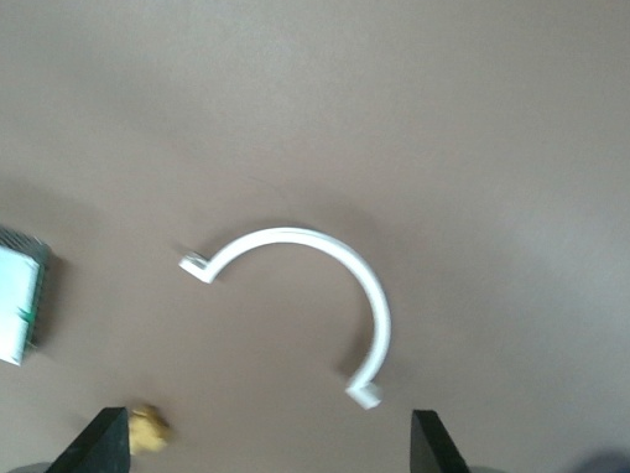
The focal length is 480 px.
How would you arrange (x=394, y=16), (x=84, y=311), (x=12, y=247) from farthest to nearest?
(x=84, y=311), (x=12, y=247), (x=394, y=16)

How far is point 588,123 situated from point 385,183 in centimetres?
15.5

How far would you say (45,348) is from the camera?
0.432 meters

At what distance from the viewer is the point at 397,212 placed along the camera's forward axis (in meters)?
0.387

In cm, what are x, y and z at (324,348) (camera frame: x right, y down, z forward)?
(0.8, 9.8, 41.6)

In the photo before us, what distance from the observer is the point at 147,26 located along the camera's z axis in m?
0.367

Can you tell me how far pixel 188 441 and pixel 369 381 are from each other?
18.2cm

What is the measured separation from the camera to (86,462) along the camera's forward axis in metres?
0.117

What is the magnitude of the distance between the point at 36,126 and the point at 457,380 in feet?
1.359

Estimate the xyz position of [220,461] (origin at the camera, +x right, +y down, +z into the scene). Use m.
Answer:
(-0.090, 0.215, 0.447)

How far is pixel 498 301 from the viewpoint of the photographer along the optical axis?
1.305 ft

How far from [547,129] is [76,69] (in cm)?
36.8

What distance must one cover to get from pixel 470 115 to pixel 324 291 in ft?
0.588

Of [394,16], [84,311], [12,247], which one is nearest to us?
[394,16]

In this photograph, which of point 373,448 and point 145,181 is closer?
point 145,181

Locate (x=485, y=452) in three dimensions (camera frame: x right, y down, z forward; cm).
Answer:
(15.4, 19.5, 42.8)

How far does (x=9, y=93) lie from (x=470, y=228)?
38.9cm

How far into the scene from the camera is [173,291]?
0.413 m

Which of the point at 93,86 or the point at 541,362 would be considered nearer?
the point at 93,86

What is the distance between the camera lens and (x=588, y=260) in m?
0.387

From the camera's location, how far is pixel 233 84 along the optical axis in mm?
373

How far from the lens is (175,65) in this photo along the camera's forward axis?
0.372 metres

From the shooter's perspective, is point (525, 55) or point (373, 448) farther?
point (373, 448)
